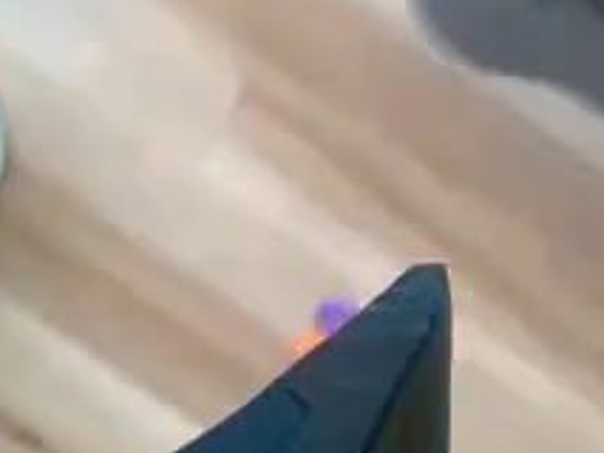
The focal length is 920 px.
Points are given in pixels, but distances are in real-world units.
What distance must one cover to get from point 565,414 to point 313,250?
0.315ft

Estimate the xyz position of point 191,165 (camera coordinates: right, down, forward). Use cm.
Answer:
(-3.4, -2.0, 30.5)

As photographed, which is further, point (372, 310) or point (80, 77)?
point (80, 77)

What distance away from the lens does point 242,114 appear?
0.291 m

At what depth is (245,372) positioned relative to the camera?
1.082ft

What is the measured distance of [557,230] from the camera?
266 mm

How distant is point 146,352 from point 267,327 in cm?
4.9

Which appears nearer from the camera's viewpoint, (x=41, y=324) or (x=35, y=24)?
(x=35, y=24)

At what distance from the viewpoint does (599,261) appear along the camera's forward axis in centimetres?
26.4

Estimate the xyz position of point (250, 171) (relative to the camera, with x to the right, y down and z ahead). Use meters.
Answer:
(-0.015, -0.018, 0.298)

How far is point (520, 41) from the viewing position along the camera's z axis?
24.8 centimetres

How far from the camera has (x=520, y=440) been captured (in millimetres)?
299

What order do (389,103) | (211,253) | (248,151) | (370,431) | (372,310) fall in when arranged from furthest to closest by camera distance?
(211,253), (248,151), (389,103), (372,310), (370,431)

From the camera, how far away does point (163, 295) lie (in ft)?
1.084

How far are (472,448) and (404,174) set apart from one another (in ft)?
0.320

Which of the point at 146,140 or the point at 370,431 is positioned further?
the point at 146,140

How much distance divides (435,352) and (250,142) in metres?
0.213

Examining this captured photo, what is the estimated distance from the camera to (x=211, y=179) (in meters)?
0.305

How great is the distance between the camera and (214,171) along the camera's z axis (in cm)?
30.3

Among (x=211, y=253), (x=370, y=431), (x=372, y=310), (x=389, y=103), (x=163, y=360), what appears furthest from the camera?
(x=163, y=360)

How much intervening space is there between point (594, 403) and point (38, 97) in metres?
0.203

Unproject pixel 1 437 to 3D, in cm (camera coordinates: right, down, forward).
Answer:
(-11.0, 7.9, 38.6)

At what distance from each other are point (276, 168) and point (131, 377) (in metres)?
0.104
